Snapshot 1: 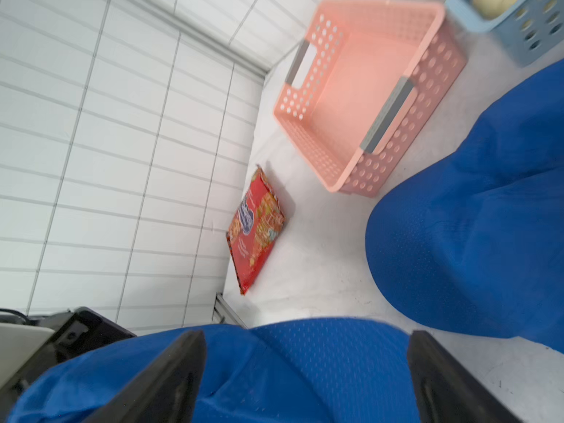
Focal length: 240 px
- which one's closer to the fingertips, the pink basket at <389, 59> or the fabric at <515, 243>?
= fabric
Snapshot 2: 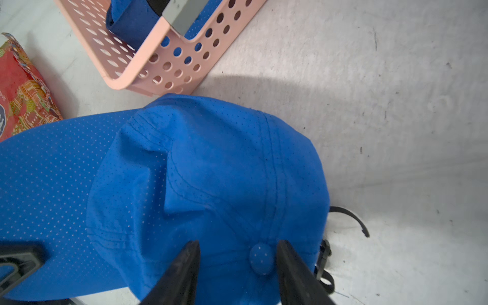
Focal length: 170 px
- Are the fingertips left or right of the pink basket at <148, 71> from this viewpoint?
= right
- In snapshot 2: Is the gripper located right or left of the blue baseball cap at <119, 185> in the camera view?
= right
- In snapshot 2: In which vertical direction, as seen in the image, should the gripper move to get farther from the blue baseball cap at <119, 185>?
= down
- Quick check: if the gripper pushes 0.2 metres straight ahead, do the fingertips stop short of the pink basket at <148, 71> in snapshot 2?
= nope
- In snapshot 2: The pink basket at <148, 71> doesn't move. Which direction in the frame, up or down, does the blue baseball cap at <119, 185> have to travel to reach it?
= up
